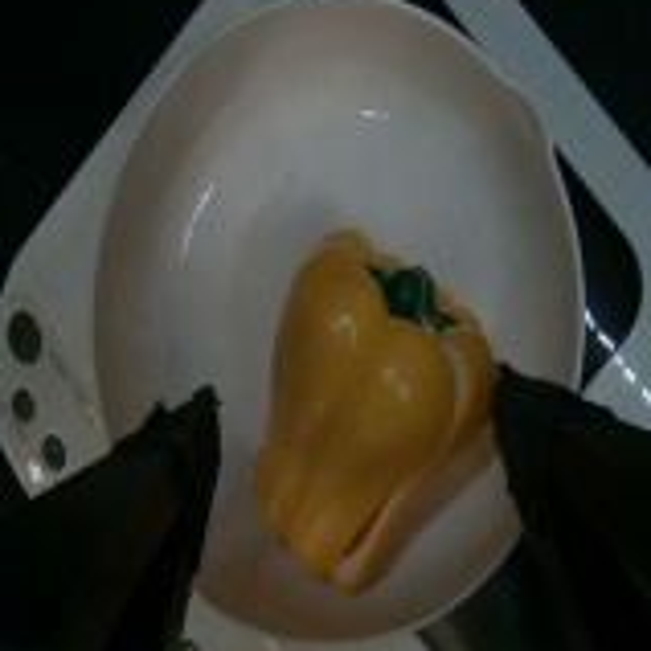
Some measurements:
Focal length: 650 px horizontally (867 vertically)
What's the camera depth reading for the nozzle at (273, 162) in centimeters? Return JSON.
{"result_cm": null}

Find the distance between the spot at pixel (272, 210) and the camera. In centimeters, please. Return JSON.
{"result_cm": 19.4}

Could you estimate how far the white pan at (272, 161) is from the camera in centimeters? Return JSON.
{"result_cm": 19.3}

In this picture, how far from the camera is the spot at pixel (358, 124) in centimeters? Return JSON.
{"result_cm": 19.0}

